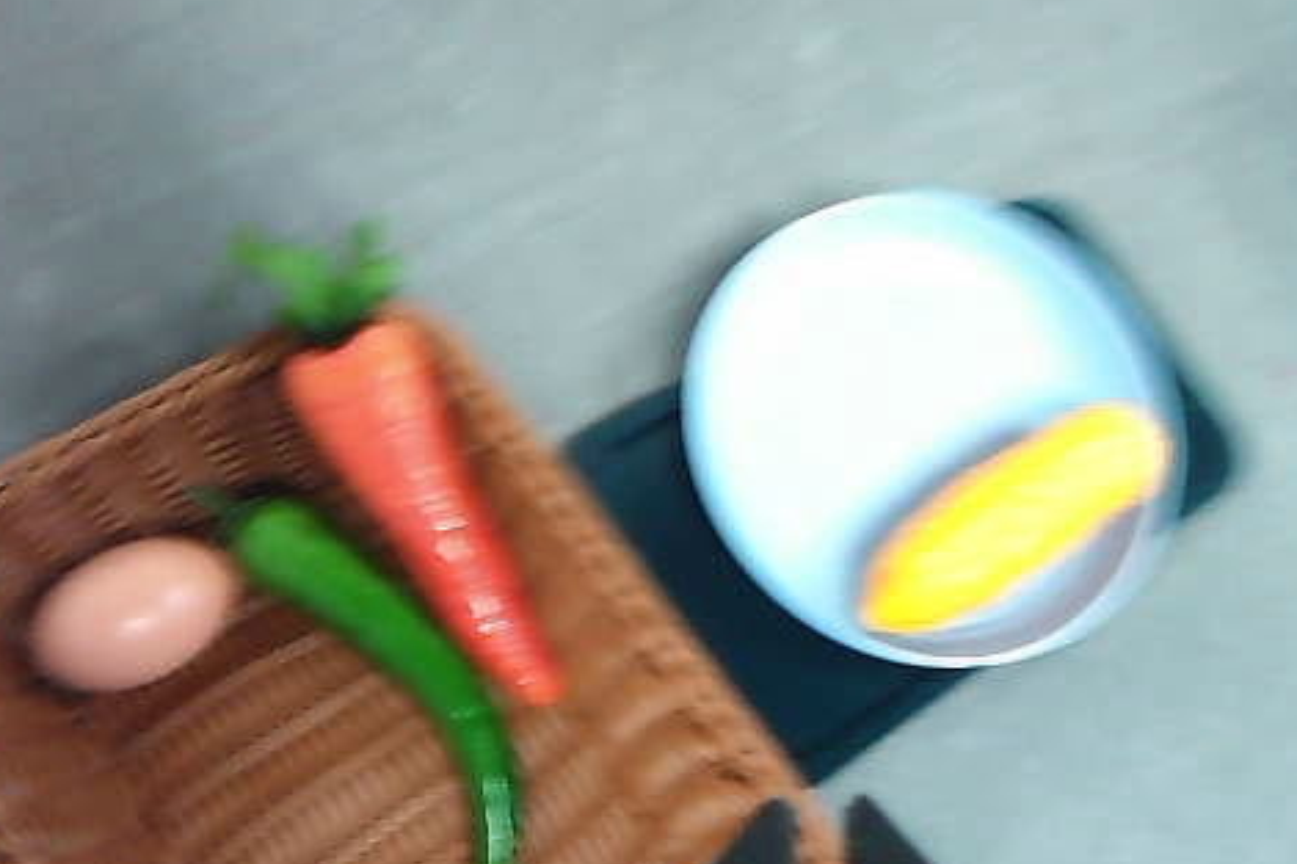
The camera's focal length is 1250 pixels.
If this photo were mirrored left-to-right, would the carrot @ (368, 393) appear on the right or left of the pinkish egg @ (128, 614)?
left
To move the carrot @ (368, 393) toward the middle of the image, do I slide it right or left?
right
